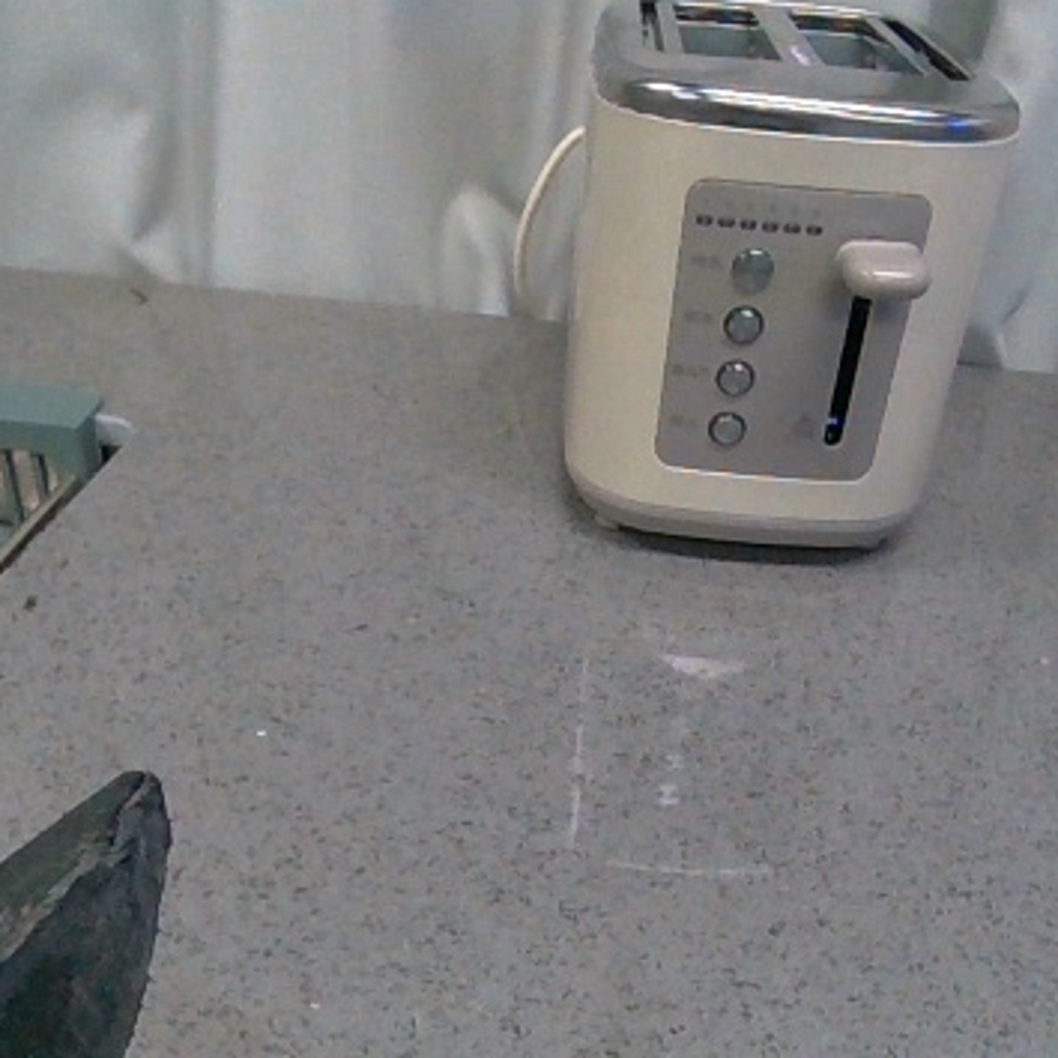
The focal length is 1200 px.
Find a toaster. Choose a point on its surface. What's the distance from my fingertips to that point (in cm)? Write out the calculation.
Where the fingertips would meet: pixel (660, 814), depth ≈ 10.2 cm
Toaster: pixel (796, 162), depth ≈ 40.1 cm
Ahead = object depth - fingertip depth = 40.1 - 10.2 = 29.9 cm
Right of the fingertips ≈ 7.6 cm
Down from the fingertips ≈ -16.5 cm
Straight-line distance = sqrt(ahead^2 + right^2 + down^2) = sqrt(29.9^2 + 7.6^2 + (-16.5)^2) = 35.0 cm
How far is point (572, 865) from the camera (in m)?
0.35
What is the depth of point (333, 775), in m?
0.38
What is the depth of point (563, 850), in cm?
35.5
